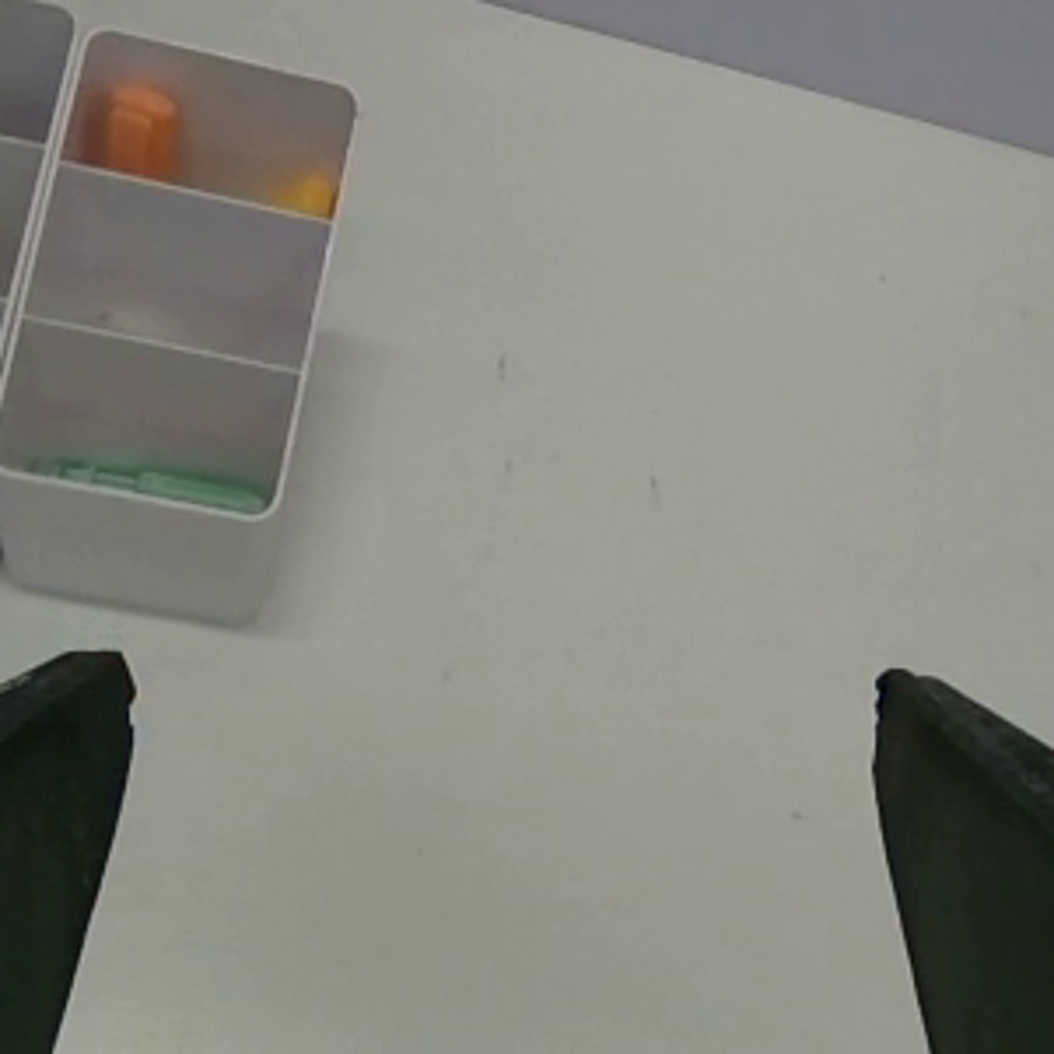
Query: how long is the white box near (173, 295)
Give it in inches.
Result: I'd put the white box near (173, 295) at 7.6 inches.
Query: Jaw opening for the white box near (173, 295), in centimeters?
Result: My estimate is 10.6 centimeters.
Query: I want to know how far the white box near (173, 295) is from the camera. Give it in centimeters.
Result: Its depth is about 49.8 centimeters.
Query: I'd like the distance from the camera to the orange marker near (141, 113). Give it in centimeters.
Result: 47.1 centimeters from the camera.
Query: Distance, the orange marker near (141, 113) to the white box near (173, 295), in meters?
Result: Around 0.064 meters, point to point.
